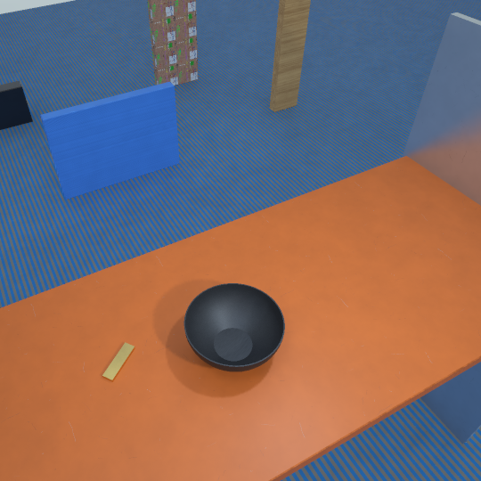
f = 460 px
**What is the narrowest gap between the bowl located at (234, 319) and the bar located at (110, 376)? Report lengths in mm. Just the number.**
108

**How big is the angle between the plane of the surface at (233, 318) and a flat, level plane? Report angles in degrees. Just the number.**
38

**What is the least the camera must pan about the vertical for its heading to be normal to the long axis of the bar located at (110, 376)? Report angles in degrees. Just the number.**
68

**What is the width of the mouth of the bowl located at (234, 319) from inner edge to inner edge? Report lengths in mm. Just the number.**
170

